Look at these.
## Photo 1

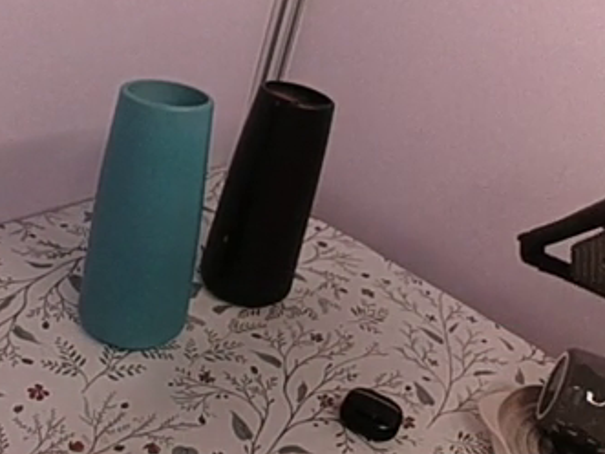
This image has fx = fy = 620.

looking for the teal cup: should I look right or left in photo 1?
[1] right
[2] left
2
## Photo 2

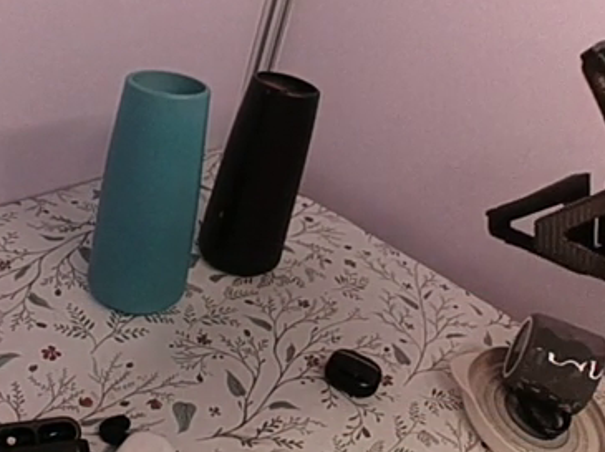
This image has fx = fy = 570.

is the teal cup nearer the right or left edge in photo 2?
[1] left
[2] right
1
